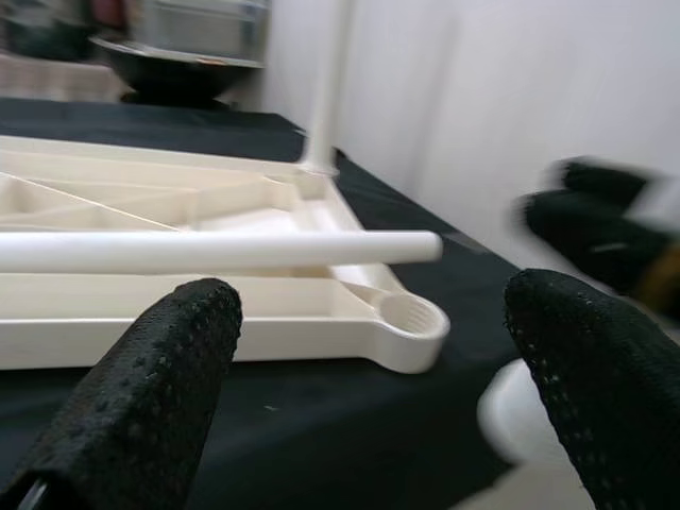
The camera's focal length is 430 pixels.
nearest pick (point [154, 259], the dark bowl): Point [154, 259].
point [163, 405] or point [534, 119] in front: Point [163, 405].
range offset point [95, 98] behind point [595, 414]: 0.974 metres.
